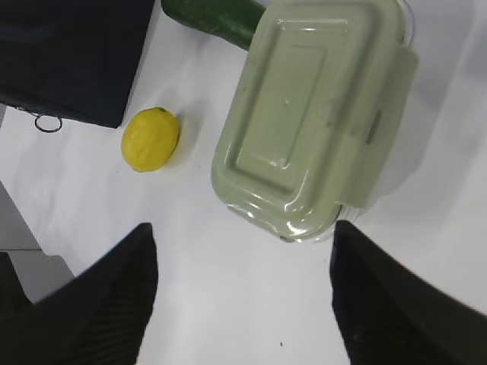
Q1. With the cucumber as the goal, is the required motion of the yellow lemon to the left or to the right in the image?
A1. Right

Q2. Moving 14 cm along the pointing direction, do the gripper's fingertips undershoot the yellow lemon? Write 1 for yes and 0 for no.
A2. 1

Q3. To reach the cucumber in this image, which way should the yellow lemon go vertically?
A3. Up

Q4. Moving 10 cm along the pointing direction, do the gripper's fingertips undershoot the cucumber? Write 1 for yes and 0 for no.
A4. 1

